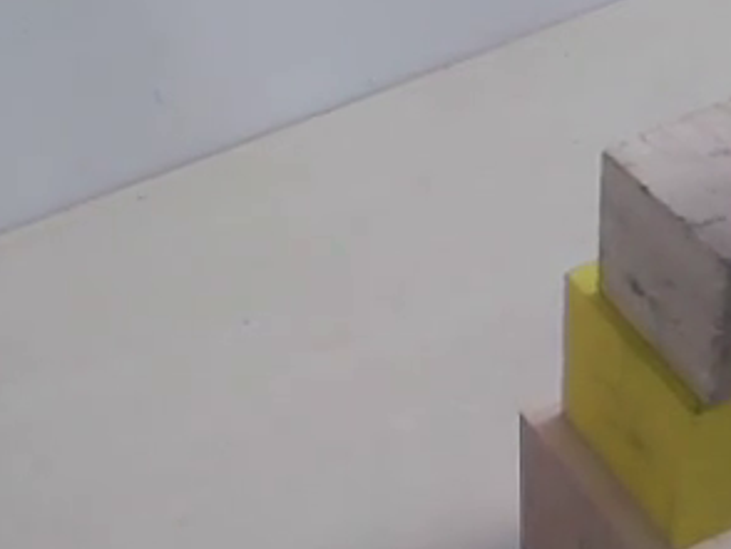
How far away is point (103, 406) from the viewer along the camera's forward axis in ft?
1.696

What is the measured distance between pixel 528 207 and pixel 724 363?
0.953 feet

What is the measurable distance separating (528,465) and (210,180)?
28.1cm

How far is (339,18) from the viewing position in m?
0.629

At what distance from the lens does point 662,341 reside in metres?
0.318

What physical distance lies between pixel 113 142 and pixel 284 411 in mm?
187

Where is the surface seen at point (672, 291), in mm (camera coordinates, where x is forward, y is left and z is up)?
(305, -74, -5)

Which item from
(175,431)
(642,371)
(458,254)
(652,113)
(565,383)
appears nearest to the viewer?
(642,371)

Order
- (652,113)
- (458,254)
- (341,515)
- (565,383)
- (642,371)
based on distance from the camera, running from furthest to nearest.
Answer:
(652,113), (458,254), (341,515), (565,383), (642,371)

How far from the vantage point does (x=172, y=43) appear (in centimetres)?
59.3

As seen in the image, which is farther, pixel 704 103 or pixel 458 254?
pixel 704 103

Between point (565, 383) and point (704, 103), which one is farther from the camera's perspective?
point (704, 103)

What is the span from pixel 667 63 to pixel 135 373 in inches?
12.85

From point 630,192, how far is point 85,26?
1.114 ft

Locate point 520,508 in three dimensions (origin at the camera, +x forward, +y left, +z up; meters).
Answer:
(0.428, -0.054, -0.081)

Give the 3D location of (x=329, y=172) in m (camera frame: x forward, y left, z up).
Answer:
(0.622, 0.018, 0.051)

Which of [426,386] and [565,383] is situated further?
[426,386]

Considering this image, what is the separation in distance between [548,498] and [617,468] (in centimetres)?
4.3

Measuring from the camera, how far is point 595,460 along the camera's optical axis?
14.68 inches

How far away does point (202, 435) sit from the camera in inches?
19.66

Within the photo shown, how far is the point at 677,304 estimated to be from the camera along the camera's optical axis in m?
0.304

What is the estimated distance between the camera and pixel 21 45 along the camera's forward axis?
1.833ft

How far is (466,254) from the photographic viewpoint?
56.8 centimetres
